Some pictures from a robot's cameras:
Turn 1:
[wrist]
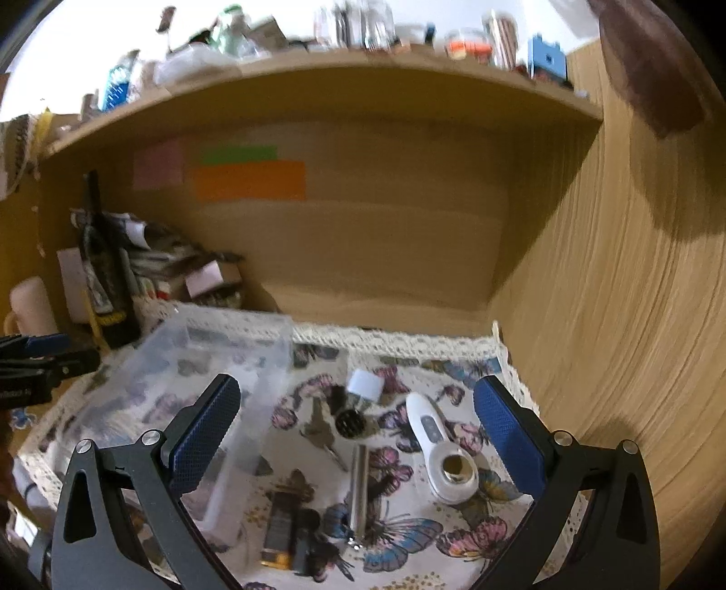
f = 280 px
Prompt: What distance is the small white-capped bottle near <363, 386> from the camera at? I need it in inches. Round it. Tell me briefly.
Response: Somewhere near 12 inches.

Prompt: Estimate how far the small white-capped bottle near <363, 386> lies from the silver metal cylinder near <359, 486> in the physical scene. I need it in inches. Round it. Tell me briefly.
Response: My estimate is 4 inches.

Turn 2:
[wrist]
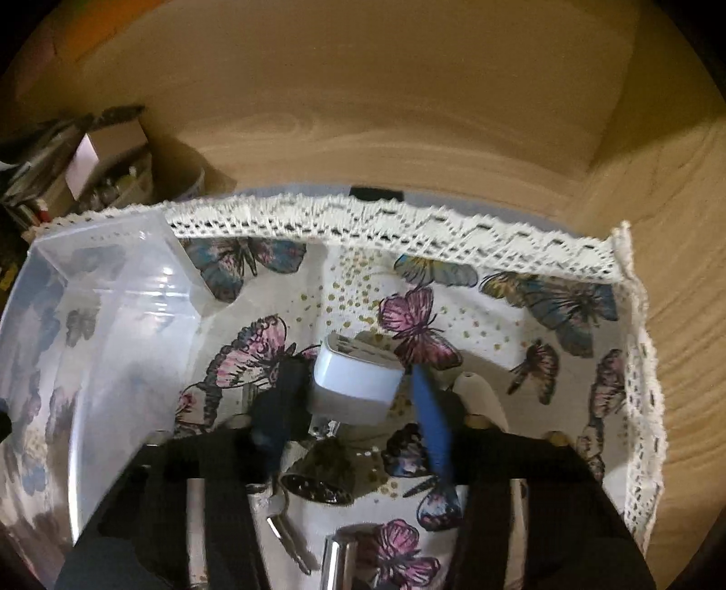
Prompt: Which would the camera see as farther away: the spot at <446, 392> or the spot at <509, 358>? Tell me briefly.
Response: It would be the spot at <509, 358>.

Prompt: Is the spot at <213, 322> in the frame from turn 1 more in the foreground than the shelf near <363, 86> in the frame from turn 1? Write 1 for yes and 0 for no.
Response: 0

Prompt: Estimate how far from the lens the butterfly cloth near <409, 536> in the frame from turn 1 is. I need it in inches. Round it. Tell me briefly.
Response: The depth is 6 inches.

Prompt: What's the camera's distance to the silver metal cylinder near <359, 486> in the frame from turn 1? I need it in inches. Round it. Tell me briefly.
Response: Approximately 8 inches.

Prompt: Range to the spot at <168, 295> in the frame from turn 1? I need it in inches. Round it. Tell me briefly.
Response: It's 15 inches away.

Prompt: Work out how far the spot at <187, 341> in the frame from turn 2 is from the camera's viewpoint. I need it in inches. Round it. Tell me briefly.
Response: It's roughly 6 inches from the lens.

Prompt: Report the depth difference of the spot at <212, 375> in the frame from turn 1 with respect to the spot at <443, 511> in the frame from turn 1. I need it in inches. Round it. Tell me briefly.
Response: Something like 5 inches.

